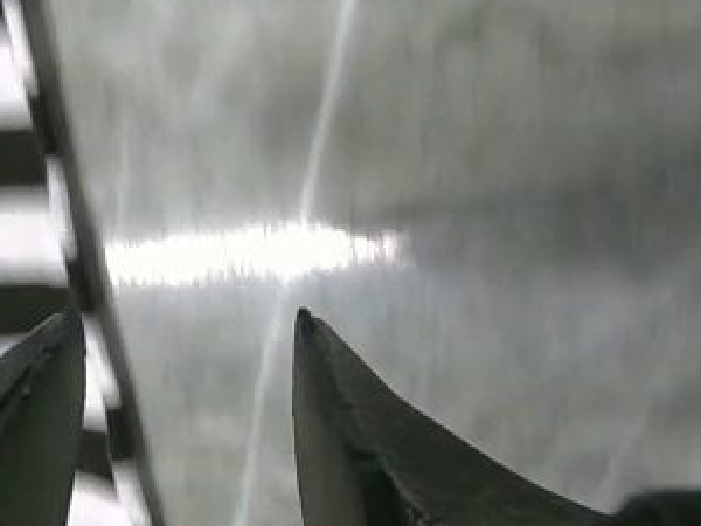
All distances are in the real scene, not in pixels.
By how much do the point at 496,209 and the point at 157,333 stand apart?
82mm

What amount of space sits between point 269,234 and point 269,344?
26 millimetres

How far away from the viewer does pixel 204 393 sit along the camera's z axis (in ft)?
0.700

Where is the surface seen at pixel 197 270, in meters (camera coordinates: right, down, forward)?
(-0.034, 0.002, 0.202)

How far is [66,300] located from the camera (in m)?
0.212

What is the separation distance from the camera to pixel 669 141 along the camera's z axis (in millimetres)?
171

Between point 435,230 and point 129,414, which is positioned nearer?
point 435,230

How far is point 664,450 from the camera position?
192 millimetres

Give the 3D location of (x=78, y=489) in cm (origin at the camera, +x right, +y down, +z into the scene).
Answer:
(-6.9, 5.8, 22.9)

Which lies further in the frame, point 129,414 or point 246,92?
point 129,414

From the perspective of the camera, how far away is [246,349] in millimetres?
206

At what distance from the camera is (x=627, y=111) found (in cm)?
17.1

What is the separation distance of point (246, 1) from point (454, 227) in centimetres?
6.1

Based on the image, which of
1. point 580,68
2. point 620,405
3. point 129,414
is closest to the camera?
point 580,68

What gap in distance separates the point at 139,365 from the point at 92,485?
0.124ft

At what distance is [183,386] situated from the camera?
0.702 feet

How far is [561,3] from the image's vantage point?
6.57 inches

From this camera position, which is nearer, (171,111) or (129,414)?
(171,111)

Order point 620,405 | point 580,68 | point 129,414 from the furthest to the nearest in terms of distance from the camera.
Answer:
point 129,414
point 620,405
point 580,68

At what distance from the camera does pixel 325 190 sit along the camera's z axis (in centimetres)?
18.9

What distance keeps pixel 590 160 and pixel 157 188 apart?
0.088 meters

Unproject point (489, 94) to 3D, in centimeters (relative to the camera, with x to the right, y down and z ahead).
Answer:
(2.5, -3.1, 17.5)
